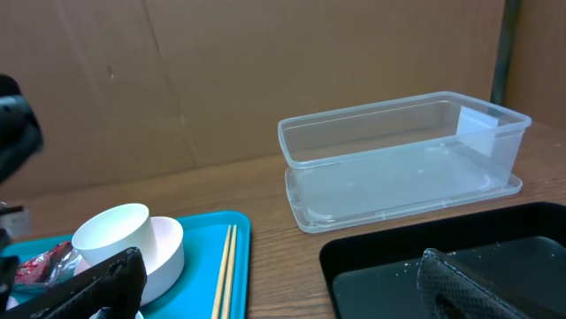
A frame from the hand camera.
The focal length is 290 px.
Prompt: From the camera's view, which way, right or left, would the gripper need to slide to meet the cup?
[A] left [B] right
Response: A

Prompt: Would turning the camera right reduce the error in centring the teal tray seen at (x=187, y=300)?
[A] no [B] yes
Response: A

